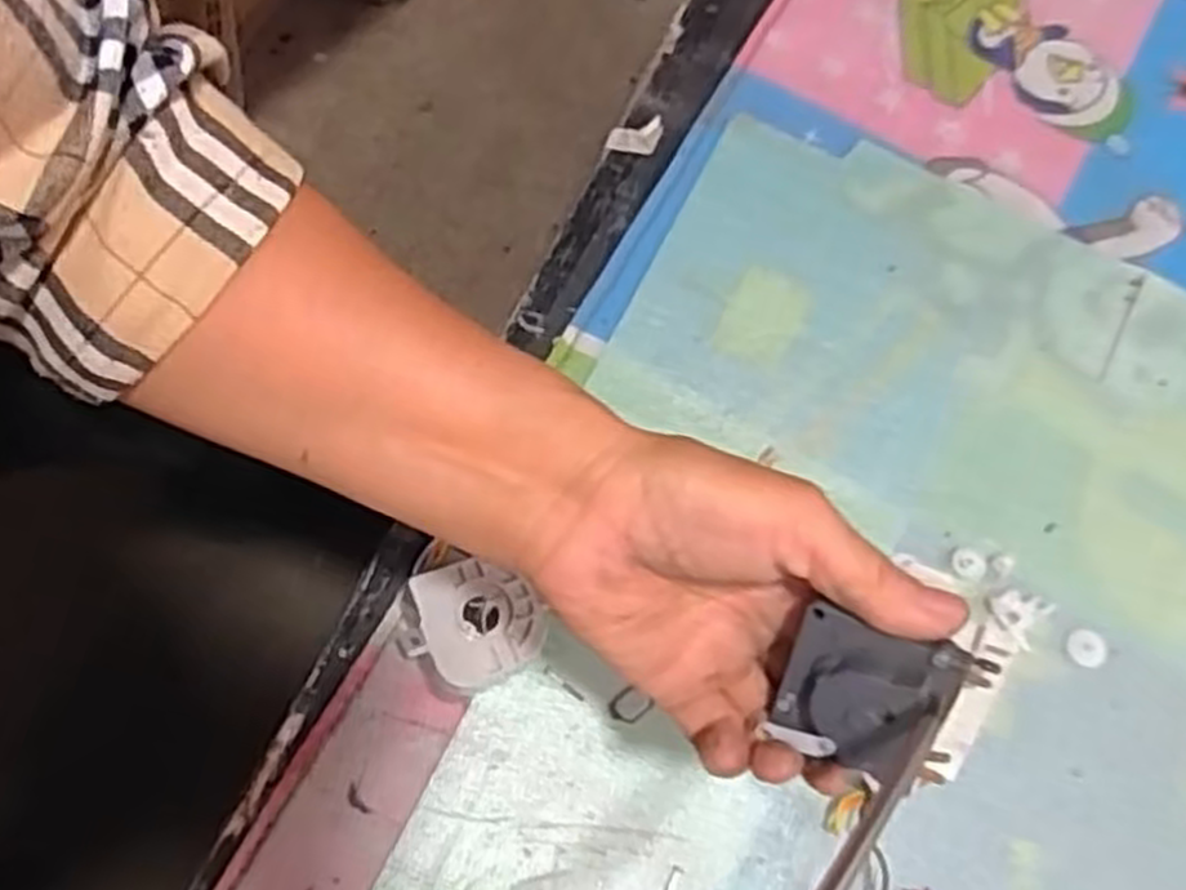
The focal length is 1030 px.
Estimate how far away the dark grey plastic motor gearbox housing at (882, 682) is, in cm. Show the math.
Edges: (781, 661), (948, 717)
Actual size ≈ 5.4 cm
Size in the image = sqrt((948 - 781)^2 + (717 - 661)^2) = 176 px
Depth = focal length * actual size / size in the image = 1030 * 5.4 / 176 = 31.6 cm
